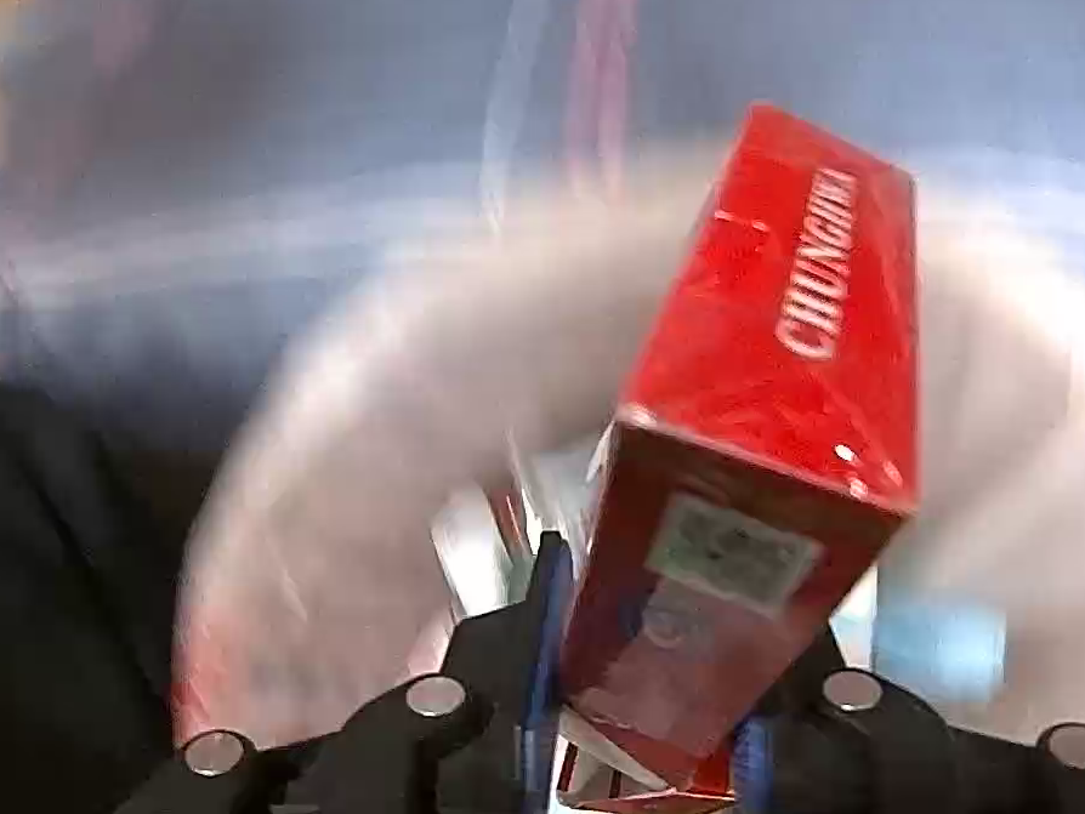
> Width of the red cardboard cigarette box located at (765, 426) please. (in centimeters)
About 2.5 cm across.
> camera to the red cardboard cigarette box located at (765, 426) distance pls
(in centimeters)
5.9 cm or so.
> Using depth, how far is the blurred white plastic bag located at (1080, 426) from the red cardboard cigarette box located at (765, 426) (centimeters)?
My estimate is 12.9 cm.
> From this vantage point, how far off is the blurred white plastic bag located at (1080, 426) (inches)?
Estimated at 6.0 in.
